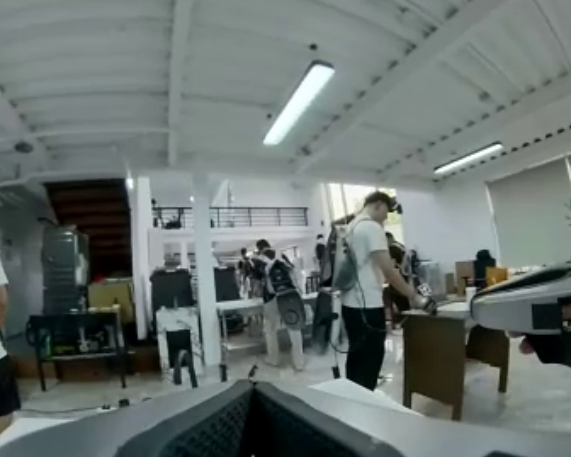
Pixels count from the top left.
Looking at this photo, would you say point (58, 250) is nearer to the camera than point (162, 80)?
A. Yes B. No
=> B.
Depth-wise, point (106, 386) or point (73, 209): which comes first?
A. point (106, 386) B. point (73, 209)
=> A.
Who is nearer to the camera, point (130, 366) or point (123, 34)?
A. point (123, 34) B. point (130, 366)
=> A.
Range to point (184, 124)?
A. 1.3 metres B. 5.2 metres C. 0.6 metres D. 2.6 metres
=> D.
